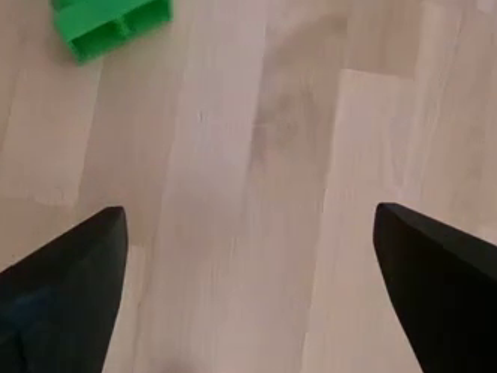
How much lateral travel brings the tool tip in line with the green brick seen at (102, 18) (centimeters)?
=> left by 5.8
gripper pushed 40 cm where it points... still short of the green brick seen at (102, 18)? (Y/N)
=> N.
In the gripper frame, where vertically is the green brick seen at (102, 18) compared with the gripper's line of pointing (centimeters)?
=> up by 3.0
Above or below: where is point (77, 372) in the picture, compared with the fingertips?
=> Below.
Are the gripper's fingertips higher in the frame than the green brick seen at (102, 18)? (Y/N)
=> N.
